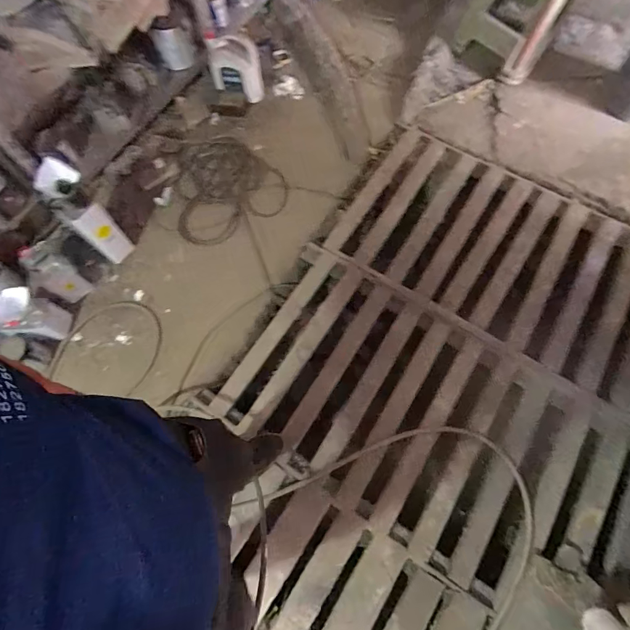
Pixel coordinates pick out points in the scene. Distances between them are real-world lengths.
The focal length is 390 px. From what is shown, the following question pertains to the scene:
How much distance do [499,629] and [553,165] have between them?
69.78 inches

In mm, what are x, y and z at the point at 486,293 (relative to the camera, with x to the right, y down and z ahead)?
(672, -86, 1517)

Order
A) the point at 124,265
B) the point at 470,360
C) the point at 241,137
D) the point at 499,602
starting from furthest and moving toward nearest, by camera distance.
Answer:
the point at 241,137, the point at 124,265, the point at 470,360, the point at 499,602

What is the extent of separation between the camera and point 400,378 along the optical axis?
4.569ft

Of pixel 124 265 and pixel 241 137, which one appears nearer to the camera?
pixel 124 265

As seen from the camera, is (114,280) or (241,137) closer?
(114,280)

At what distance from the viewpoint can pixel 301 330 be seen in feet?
4.87

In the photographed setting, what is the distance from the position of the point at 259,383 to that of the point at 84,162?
3.733ft

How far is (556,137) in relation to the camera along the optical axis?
5.831 feet

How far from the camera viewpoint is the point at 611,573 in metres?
1.17

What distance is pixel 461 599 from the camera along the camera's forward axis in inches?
45.66

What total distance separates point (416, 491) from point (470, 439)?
0.843ft

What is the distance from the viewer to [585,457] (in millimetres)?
1331

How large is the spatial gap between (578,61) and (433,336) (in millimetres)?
1720

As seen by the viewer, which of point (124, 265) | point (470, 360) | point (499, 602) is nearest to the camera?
point (499, 602)

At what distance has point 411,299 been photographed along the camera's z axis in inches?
57.65

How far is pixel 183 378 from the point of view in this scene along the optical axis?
1.42 m

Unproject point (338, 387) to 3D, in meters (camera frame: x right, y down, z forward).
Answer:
(0.086, 0.263, 1.408)

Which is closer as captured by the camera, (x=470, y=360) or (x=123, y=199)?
(x=470, y=360)

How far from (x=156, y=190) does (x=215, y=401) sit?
37.22 inches

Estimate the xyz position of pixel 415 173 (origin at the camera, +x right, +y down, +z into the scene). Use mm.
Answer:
(450, -631, 1729)

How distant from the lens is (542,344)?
1462 mm

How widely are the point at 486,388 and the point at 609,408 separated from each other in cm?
43.7
